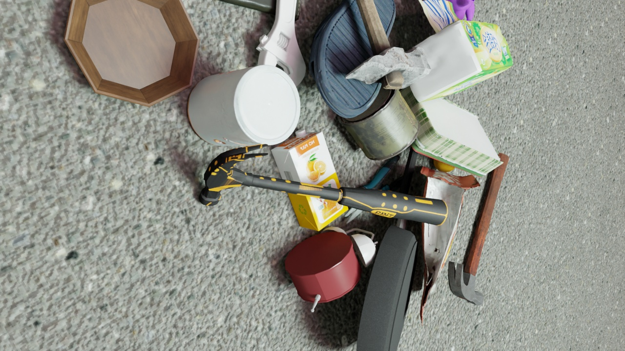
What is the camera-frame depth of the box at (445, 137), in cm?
73.1
